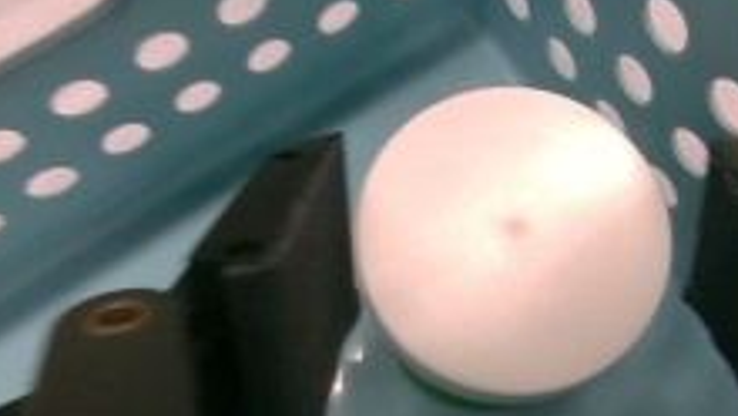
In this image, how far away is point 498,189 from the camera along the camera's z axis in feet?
0.298

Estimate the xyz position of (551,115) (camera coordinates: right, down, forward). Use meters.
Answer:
(0.024, -0.012, 0.094)

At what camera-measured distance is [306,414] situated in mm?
79

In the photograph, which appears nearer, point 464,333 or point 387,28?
point 464,333

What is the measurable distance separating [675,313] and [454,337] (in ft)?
0.231

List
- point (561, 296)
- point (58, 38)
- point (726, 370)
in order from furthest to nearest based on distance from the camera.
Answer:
point (726, 370)
point (58, 38)
point (561, 296)

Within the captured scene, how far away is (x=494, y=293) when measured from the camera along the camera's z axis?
8.7 cm

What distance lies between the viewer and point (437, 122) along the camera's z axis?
0.095 m

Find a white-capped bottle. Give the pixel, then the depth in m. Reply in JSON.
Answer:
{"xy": [514, 263], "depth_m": 0.088}

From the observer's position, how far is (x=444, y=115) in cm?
9.5

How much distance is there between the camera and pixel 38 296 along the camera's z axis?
5.97 inches

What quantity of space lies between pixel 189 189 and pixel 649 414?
0.102m

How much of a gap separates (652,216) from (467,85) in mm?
73

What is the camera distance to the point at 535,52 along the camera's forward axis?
0.141 metres

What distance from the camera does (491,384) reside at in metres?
0.084

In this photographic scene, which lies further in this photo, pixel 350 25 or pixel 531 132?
pixel 350 25

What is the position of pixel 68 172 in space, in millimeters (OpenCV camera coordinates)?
(-51, -6, 135)

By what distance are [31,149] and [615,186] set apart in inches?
3.66
